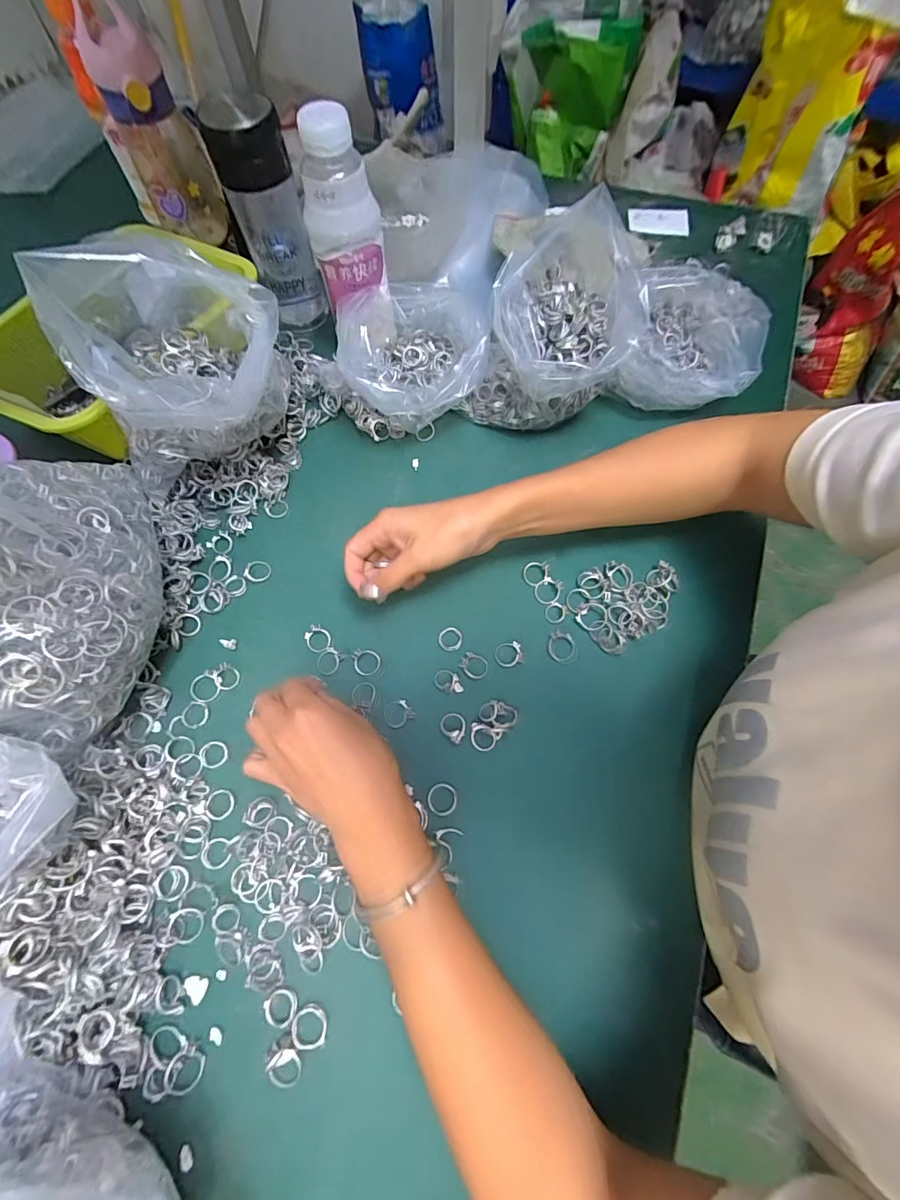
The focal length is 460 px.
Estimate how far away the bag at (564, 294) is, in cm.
44.0
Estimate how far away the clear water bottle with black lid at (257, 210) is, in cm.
46.3
